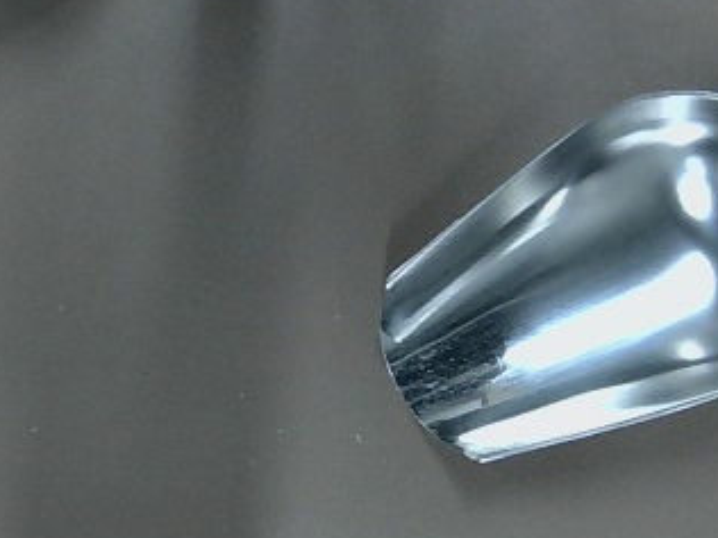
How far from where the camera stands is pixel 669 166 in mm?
349

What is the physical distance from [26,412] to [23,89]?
4.59 inches

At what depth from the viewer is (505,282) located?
35.3 cm

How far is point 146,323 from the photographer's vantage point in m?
0.371

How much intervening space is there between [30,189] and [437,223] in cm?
14.6

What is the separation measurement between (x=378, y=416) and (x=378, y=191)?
0.080m

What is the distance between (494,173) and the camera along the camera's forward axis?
376mm

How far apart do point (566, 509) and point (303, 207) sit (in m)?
0.140

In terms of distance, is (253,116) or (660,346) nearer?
(660,346)

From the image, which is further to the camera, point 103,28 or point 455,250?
point 103,28

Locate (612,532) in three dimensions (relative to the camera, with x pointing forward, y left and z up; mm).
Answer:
(361, -87, -91)

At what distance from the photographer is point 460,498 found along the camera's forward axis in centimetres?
36.3

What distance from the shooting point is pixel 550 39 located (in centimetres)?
38.1

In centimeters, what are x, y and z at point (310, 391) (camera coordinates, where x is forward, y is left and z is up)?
(36.7, 1.7, -4.3)

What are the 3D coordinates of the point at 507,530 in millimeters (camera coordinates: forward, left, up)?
(362, -52, -91)

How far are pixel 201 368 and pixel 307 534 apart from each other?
69 millimetres

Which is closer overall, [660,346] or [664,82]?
[660,346]

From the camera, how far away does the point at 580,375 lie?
0.351 meters

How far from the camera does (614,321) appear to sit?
0.350 m

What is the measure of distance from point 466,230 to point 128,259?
0.120 metres

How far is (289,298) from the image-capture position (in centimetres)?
37.1
